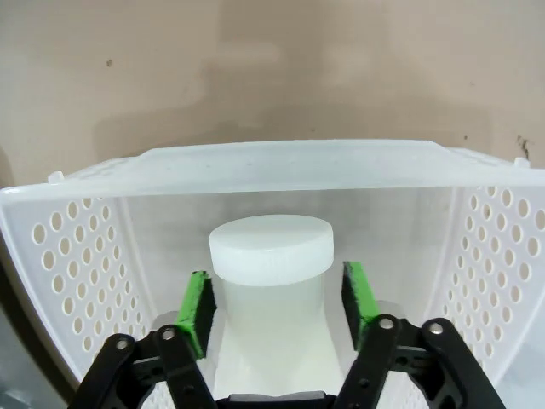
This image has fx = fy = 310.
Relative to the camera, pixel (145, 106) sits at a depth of 13.7 centimetres.
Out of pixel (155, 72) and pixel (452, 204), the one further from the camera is pixel (452, 204).
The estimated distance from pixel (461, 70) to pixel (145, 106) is 16.0 centimetres.
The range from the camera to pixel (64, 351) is 10.7 centimetres.
